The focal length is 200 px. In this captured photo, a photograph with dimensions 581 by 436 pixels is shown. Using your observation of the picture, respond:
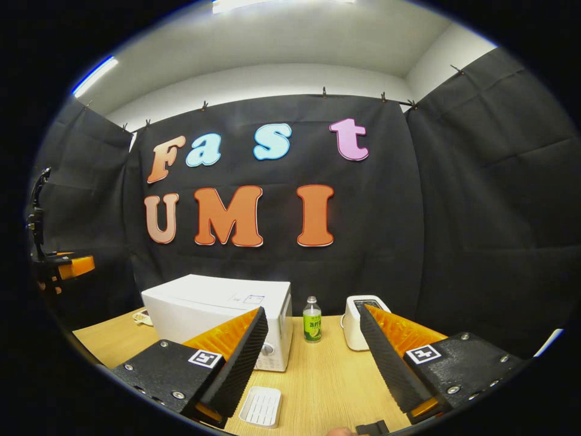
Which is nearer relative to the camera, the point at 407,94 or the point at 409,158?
the point at 409,158

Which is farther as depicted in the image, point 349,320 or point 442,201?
point 442,201

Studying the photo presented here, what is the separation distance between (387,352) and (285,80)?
1507 millimetres

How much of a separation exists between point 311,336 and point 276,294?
0.234 metres

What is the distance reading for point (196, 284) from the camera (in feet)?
1.785

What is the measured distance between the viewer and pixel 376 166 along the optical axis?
0.848 metres

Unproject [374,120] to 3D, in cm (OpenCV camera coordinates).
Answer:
(45.9, -63.4, 89.0)

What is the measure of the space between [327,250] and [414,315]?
647mm

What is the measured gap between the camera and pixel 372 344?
96mm

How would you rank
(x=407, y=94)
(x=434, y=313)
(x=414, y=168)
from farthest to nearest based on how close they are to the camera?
(x=407, y=94) → (x=414, y=168) → (x=434, y=313)

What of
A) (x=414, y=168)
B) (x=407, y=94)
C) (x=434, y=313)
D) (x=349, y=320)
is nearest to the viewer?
(x=349, y=320)

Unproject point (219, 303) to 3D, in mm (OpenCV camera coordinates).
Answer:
(-179, 234, 413)

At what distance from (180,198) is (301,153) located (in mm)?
675

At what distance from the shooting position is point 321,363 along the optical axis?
0.407 m

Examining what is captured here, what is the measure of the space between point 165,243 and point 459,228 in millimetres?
1431

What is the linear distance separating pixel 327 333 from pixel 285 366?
27.5 cm

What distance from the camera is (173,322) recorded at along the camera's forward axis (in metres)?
0.383

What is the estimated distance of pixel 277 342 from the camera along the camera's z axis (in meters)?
0.351

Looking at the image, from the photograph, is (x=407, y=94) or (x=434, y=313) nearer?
(x=434, y=313)

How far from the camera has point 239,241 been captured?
2.834 ft

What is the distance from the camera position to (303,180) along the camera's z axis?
0.865 metres

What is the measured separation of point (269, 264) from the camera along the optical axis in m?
0.846

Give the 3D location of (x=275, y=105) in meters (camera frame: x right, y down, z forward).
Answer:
(-0.103, -0.733, 0.937)
